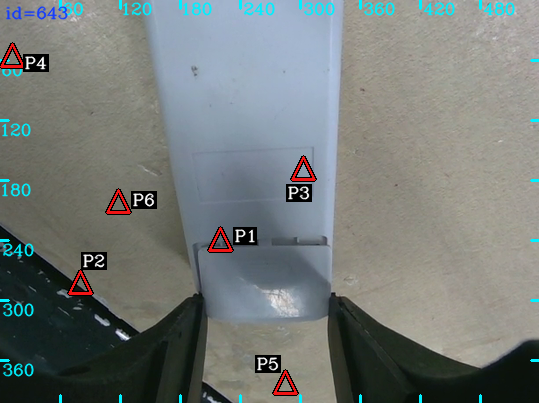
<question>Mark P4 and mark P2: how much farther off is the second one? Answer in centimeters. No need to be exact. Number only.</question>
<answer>5</answer>
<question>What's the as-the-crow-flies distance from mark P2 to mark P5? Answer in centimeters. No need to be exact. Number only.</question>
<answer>12</answer>
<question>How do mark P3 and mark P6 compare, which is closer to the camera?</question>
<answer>mark P3</answer>
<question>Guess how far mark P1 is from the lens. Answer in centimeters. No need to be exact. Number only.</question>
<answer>13</answer>
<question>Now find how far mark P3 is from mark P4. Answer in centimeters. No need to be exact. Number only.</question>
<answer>10</answer>
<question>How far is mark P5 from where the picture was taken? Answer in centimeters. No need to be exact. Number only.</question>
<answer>21</answer>
